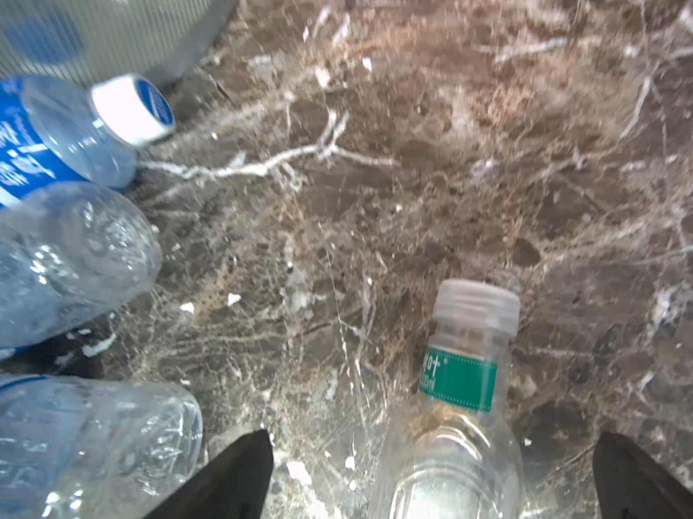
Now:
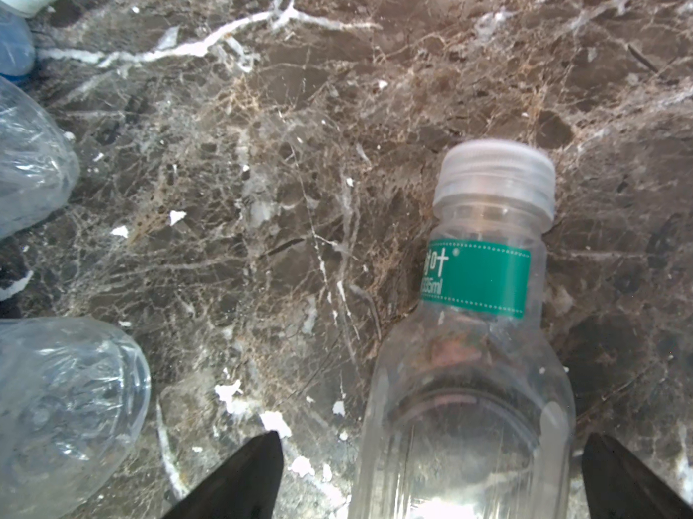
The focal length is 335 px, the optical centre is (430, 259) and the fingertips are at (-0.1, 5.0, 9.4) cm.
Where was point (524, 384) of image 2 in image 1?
[491, 461]
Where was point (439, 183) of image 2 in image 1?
[436, 303]
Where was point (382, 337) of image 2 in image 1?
[388, 407]
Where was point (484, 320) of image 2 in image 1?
[463, 413]
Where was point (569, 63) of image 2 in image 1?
[539, 202]
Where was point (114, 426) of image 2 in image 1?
[172, 467]
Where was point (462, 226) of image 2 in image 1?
[451, 340]
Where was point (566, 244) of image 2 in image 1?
[532, 342]
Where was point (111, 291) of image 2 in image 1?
[176, 354]
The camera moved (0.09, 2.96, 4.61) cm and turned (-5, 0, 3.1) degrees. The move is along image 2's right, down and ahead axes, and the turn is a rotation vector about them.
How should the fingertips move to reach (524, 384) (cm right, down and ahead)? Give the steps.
In image 1: (491, 461)
Lens distortion: small, but non-square pixels can throw off triangulation
Depth by eye: about 8.9 cm
Right of the camera: about 2.5 cm
Down from the camera: about 3.1 cm
Offset = (right, down, depth) - fingertips = (2.5, 3.1, 8.9) - (-0.1, 5.0, 9.4) = (2.6, -1.9, -0.5) cm
Between the fingers? no
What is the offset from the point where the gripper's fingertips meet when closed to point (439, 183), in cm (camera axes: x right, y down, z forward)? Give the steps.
In image 1: (436, 303)
Lens distortion: small, but non-square pixels can throw off triangulation
Depth by eye: about 11.3 cm
Right of the camera: about 0.3 cm
Down from the camera: about -2.4 cm
Offset = (right, down, depth) - fingertips = (0.3, -2.4, 11.3) - (-0.1, 5.0, 9.4) = (0.4, -7.4, 1.9) cm
Between the fingers? no
